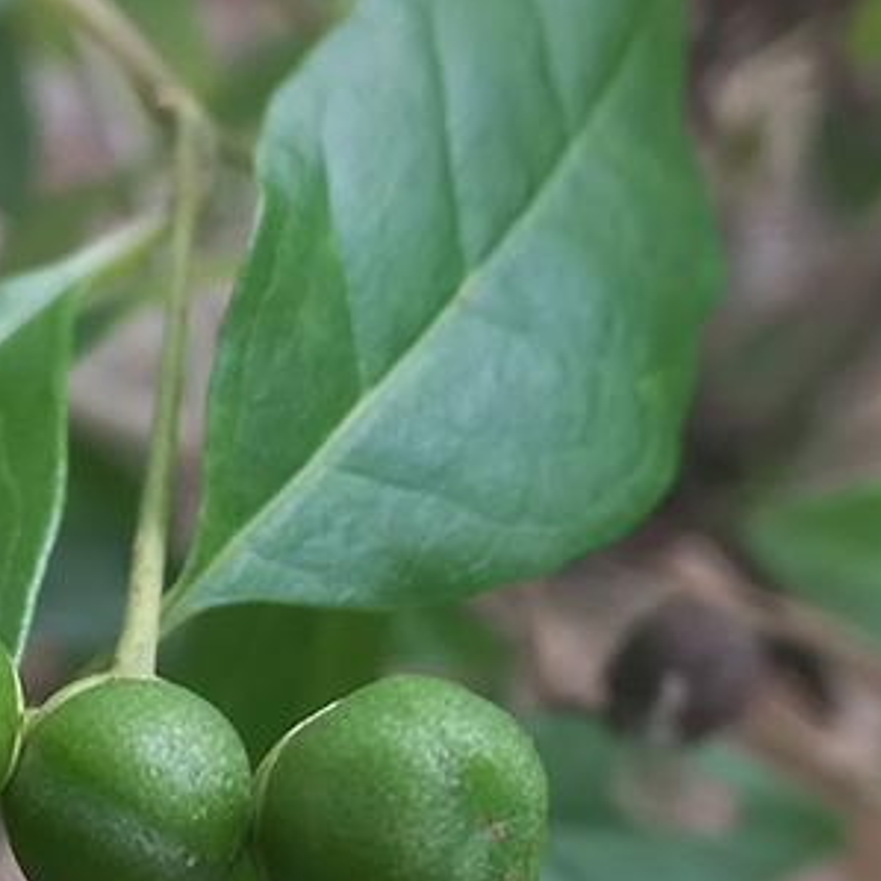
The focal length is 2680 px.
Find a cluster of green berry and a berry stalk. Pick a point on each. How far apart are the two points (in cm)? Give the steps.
Cluster of green berry: at (116, 773), depth ≈ 6.9 cm
Berry stalk: at (169, 396), depth ≈ 8.7 cm
Difference in the image plane ≈ 1.1 cm
Depth difference = 8.7 − 6.9 = 1.8 cm
Total distance = √(difference in the image plane² + depth difference²) = √(1.1² + 1.8²) = 2.1 cm
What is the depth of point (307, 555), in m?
0.085
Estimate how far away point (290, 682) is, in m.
0.089
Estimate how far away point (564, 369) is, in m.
0.091
